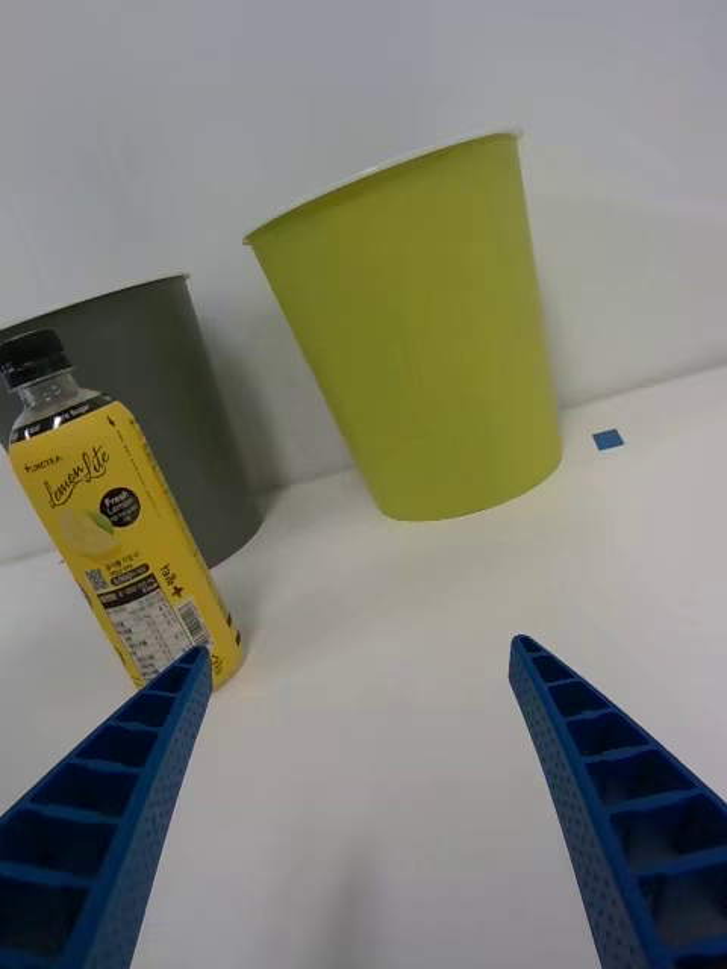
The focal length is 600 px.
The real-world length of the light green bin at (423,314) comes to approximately 235 mm.
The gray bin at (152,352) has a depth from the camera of 448 mm.
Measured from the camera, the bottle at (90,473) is 280 mm away.
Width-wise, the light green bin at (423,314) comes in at 166 mm.
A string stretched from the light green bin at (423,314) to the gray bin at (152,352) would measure 210 mm.
